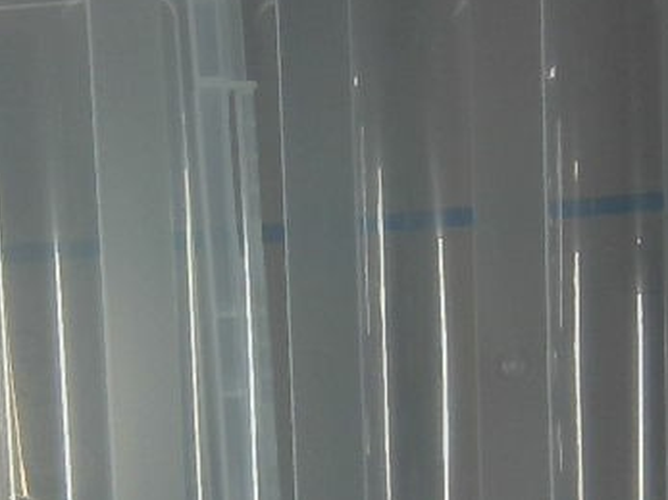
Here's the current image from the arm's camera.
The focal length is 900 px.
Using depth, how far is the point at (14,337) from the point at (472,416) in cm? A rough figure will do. 25
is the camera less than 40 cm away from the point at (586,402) Nope
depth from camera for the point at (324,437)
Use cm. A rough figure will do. 49
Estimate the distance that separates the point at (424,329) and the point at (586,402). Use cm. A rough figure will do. 10
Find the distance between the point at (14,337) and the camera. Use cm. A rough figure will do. 48
